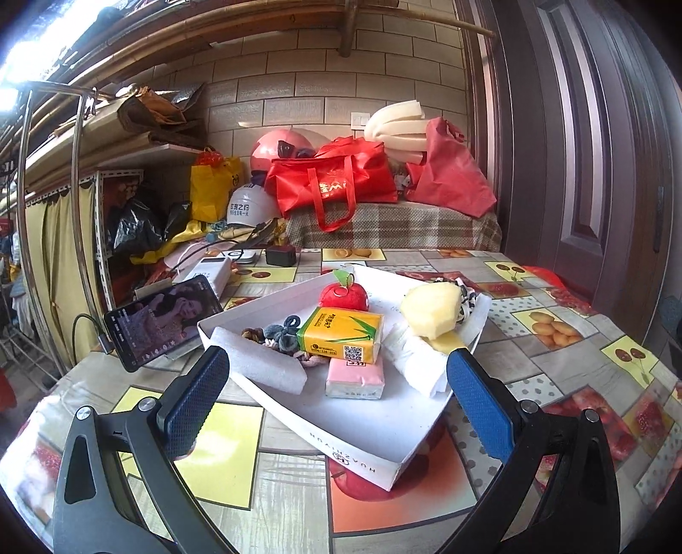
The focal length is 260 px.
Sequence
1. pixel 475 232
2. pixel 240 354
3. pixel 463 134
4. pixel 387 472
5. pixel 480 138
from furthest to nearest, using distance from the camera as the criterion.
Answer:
pixel 463 134, pixel 480 138, pixel 475 232, pixel 240 354, pixel 387 472

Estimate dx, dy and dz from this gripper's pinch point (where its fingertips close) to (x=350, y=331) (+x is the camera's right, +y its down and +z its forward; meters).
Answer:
(0.012, 0.012, 0.101)

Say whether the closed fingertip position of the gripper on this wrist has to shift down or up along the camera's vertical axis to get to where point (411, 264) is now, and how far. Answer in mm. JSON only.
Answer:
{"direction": "up", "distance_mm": 70}

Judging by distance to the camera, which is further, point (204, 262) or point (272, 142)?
point (272, 142)

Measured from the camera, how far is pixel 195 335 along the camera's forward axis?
0.288m

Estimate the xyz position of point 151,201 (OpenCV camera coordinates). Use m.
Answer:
(-0.766, -0.318, 0.848)

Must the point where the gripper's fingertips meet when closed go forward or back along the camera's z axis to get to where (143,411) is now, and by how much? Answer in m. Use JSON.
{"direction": "back", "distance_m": 0.073}

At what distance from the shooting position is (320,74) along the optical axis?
0.915m

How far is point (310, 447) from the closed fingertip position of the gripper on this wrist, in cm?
10.8

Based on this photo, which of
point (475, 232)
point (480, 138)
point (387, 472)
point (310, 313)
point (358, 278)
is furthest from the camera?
point (480, 138)

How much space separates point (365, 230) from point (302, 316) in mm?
514

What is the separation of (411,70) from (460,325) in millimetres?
1222

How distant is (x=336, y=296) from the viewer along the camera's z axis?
33.4 centimetres

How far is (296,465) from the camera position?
0.157 meters

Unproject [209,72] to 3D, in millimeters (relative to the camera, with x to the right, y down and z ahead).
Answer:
(-626, -1007, 867)

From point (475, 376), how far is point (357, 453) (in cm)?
9.4

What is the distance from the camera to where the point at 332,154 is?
0.774 m

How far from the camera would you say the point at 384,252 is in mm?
675

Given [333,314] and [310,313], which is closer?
[333,314]

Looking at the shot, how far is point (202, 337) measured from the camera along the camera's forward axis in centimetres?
25.3

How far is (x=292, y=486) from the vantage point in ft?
0.458

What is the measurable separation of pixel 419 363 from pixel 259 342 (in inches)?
6.71

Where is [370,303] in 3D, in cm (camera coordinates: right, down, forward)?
(5.2, 3.8, 41.4)

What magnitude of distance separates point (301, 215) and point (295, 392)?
2.215 feet

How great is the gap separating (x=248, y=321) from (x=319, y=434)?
200mm

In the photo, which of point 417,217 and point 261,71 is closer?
point 417,217

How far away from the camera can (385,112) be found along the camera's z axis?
2.517 ft
